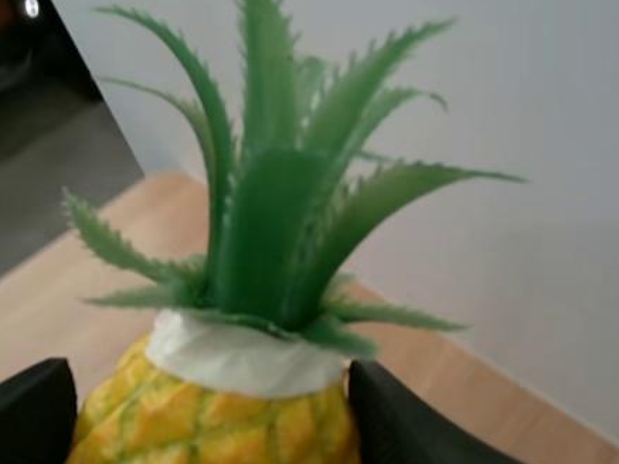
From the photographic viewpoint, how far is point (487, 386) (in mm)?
432

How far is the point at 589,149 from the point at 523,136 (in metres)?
0.033

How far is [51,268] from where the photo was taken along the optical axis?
59.0cm

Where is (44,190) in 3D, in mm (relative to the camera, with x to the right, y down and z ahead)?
(-914, -144, 1835)

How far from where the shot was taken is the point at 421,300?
48.0 centimetres

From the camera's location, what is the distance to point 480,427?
41.2cm

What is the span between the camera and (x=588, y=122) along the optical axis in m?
0.252

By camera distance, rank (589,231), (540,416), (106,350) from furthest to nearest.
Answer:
1. (106,350)
2. (540,416)
3. (589,231)

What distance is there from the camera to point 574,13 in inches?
8.83

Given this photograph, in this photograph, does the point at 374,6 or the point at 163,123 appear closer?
the point at 374,6

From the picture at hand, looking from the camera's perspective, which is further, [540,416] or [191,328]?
[540,416]

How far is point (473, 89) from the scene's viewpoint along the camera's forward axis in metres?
0.287

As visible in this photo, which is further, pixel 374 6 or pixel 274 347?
pixel 374 6

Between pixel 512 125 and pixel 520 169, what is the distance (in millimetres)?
28

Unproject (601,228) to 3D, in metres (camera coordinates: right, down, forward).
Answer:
(0.149, -0.002, 0.289)

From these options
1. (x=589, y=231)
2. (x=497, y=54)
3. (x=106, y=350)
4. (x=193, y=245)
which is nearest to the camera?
(x=497, y=54)

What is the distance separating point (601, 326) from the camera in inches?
13.31

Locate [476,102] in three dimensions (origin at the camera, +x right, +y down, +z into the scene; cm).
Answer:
(8.7, -6.7, 29.1)

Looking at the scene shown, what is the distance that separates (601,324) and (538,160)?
0.119 meters

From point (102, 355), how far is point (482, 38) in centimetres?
41.9

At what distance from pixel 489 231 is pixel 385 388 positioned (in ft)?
0.890

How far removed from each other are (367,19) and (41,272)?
46.3cm

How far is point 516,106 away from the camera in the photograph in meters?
0.275
